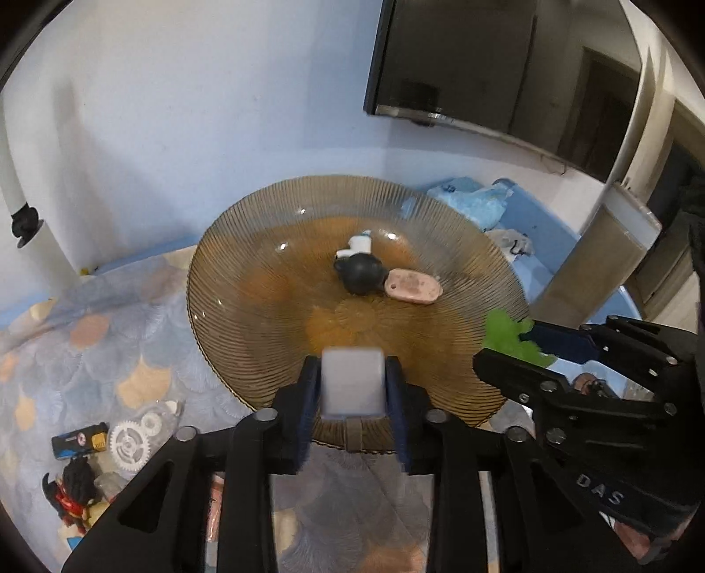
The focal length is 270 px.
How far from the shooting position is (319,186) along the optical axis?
266 millimetres

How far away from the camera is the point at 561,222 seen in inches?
12.69

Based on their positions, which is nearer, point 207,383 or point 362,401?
point 362,401

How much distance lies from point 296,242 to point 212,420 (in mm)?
184

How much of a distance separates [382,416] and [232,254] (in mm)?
176

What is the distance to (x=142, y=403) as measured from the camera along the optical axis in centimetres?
15.9

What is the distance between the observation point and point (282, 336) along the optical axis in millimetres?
221

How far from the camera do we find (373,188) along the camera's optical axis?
284 mm

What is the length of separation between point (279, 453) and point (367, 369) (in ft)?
0.168

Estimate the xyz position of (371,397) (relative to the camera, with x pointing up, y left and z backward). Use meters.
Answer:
(-0.040, -0.009, -0.101)

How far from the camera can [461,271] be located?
0.907ft

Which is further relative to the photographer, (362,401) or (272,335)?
(272,335)

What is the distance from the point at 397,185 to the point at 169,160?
0.254 m

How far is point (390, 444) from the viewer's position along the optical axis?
0.117 meters

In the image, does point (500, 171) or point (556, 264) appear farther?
point (500, 171)

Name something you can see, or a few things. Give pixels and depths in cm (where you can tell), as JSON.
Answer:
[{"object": "black-and-white figurine", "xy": [359, 265], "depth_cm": 25.3}, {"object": "amber ribbed glass plate", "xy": [247, 247]}, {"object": "pale grey block", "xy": [351, 382], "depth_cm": 10.4}, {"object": "patterned cloth", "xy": [88, 353]}, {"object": "pink oval tag", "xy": [413, 287], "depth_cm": 26.2}, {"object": "white gear", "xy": [130, 445]}]

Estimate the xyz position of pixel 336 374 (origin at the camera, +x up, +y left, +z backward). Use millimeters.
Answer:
(-32, 5, -105)

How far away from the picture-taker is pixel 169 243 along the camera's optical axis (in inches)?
10.99
